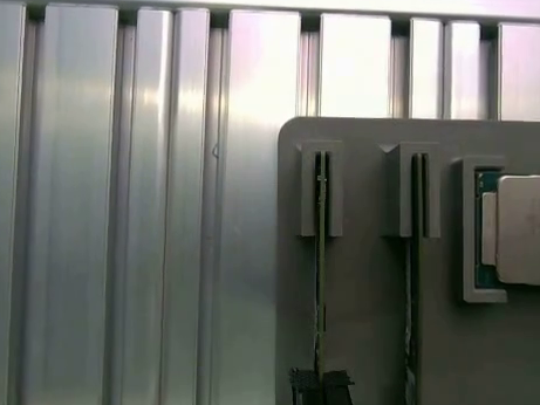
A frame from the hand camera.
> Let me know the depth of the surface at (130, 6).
Depth: 20.5 cm.
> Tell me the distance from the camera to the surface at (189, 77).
Depth: 20.2 cm.
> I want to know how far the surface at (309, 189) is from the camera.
The depth is 17.4 cm.
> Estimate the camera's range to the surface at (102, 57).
Close to 20.3 cm.
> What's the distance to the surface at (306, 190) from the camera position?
Its depth is about 17.4 cm.
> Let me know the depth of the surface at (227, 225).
19.6 cm, roughly.
